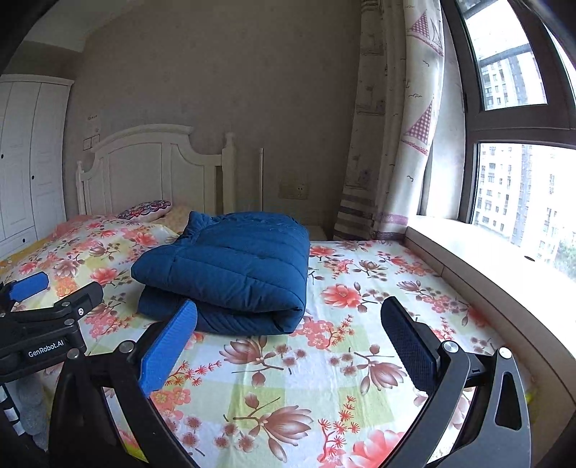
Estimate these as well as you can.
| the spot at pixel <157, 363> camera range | 6.2 cm. |
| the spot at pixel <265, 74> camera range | 108.7 cm. |
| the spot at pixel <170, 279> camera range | 25.5 cm. |
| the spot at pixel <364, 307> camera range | 35.5 cm. |
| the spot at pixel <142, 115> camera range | 116.1 cm. |
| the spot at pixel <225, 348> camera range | 25.9 cm. |
